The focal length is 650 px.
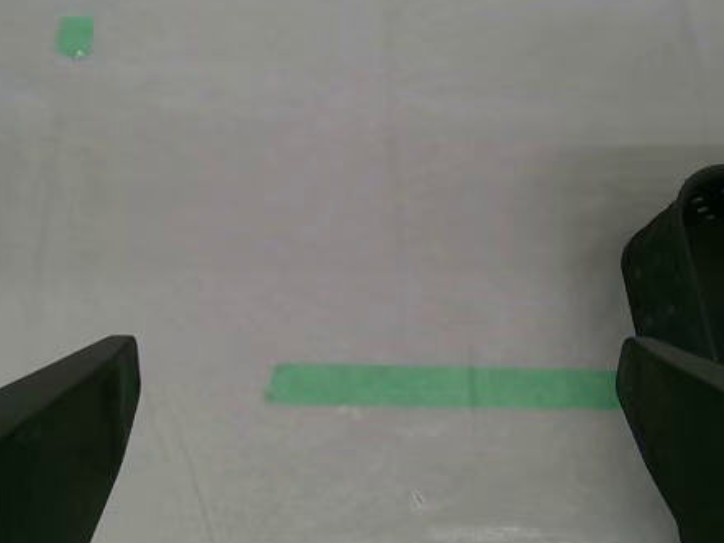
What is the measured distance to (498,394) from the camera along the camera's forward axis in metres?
0.30

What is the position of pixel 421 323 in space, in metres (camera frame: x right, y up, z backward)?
(0.028, -0.025, -0.310)

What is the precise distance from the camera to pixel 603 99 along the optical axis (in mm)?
360

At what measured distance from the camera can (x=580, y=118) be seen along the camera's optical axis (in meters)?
0.35

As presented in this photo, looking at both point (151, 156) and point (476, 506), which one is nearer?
point (476, 506)

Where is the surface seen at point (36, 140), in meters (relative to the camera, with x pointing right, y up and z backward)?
(-0.166, 0.067, -0.316)

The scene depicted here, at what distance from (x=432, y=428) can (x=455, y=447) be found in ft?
0.04

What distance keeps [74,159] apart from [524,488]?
10.51 inches

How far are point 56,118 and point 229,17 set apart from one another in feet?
0.36

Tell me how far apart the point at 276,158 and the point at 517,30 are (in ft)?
0.52

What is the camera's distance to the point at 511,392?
0.30m

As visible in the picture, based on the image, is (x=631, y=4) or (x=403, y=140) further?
(x=631, y=4)

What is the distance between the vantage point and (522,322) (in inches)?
12.47

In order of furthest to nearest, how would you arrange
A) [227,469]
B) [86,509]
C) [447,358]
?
1. [447,358]
2. [227,469]
3. [86,509]

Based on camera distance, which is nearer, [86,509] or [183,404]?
[86,509]

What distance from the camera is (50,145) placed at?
316 mm

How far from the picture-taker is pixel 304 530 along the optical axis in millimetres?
275

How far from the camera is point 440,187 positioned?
333 millimetres

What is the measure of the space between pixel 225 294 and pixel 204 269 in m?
0.02

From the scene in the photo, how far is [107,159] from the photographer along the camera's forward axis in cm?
31.7

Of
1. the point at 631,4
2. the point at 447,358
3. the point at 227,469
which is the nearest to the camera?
the point at 227,469

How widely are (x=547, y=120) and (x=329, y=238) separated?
0.14 metres

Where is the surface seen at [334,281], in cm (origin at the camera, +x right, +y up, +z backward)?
(-1.4, -0.5, -31.1)
